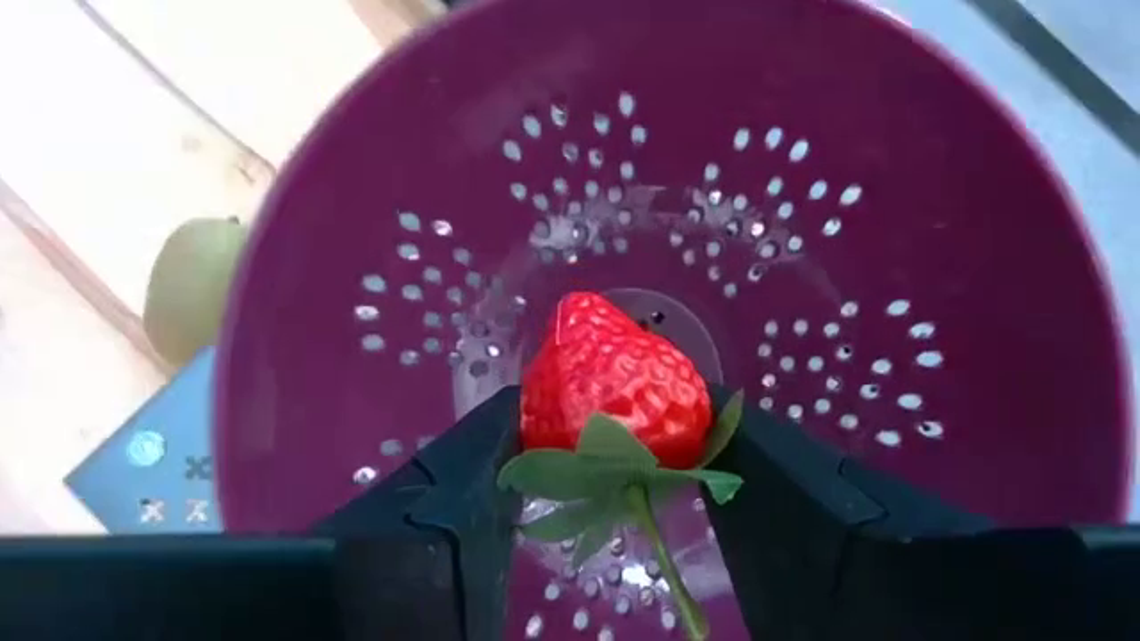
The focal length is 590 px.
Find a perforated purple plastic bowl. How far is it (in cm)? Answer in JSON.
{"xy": [592, 100], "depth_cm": 12.7}
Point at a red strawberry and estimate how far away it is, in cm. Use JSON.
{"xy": [608, 367], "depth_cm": 8.9}
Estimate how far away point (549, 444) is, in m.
0.088
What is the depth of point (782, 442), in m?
0.081
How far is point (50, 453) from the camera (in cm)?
28.8
